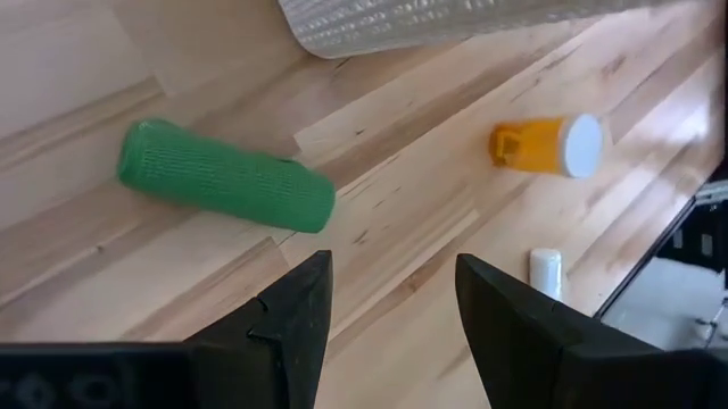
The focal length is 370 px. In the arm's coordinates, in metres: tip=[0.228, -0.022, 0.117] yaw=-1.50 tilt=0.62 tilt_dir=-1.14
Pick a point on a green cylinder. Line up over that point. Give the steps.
Green cylinder: at (180, 166)
Going straight down, the gripper lands at: (277, 221)
Offset right in the image ≈ -0.045 m
Offset up in the image ≈ 0.030 m
Image right, in the arm's axes = (cos(yaw), sin(yaw)) = (cos(-1.50), sin(-1.50)) = (0.071, -0.997)
Image up, in the arm's axes = (-sin(yaw), cos(yaw)) = (0.997, 0.071)
Move = offset right × image right + offset up × image up = -0.045 × (0.071, -0.997) + 0.030 × (0.997, 0.071) = (0.027, 0.047) m
New position = tip + move = (0.228, -0.022) + (0.027, 0.047) = (0.255, 0.025) m
Distance to move = √(0.027² + 0.047²) = 0.054 m
Lined up before the move (within 0.02 m)? 0.054 ≥ 0.02, so no
